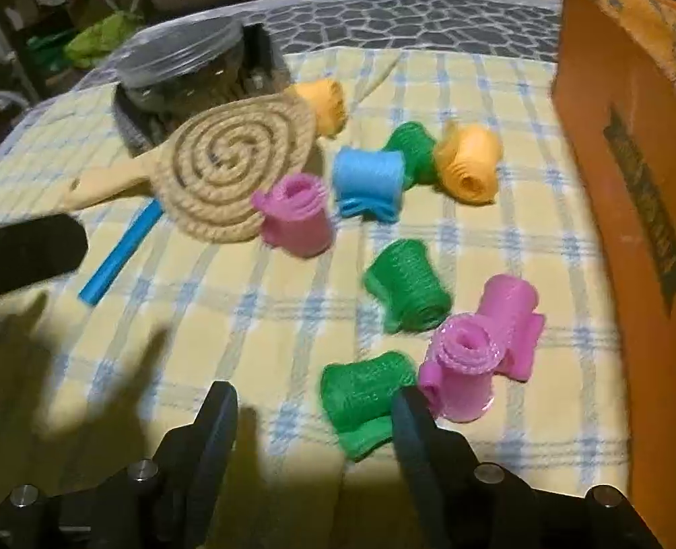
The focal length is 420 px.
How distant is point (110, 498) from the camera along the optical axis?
0.06m

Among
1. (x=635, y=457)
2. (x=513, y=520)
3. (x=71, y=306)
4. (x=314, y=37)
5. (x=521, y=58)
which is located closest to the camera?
(x=513, y=520)

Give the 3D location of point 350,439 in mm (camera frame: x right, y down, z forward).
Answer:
(4, 51, 121)

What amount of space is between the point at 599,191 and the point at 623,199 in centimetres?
2.8

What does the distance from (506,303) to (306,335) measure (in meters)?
0.07

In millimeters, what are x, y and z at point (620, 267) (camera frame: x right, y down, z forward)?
(114, -4, 138)

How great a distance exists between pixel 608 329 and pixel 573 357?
22mm

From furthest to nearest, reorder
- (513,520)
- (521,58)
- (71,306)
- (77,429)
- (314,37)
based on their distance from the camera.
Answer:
1. (314,37)
2. (521,58)
3. (71,306)
4. (77,429)
5. (513,520)

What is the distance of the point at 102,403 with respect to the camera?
141 mm

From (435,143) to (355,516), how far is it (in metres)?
0.16

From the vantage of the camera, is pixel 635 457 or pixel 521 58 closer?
pixel 635 457

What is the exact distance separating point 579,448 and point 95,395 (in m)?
0.18

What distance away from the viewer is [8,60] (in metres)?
0.78

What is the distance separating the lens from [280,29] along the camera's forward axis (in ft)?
1.16

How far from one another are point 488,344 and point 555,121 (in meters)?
0.18

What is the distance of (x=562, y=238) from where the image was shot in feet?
0.55

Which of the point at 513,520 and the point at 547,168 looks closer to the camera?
the point at 513,520

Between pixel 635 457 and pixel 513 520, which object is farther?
pixel 635 457

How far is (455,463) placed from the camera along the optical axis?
0.247 ft

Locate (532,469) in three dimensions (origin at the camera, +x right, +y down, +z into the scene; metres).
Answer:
(0.064, 0.063, 0.113)

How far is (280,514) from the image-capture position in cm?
11.2

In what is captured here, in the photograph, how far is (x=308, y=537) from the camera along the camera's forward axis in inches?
4.24

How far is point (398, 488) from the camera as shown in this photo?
0.12 m
